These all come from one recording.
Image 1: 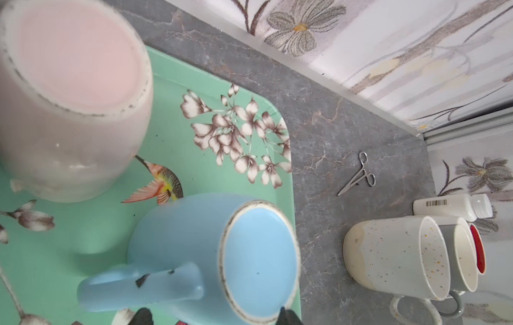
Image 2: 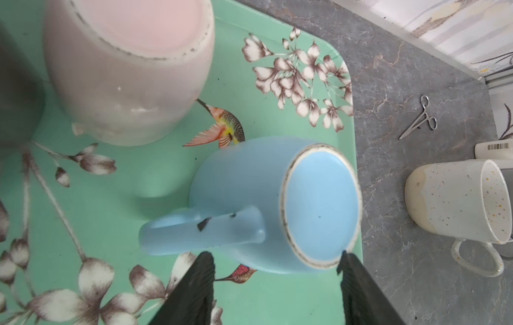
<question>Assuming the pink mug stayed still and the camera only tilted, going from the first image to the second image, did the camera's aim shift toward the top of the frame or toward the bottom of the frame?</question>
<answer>toward the bottom of the frame</answer>
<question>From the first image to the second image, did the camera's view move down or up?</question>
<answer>down</answer>
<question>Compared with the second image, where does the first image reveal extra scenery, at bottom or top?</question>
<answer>top</answer>
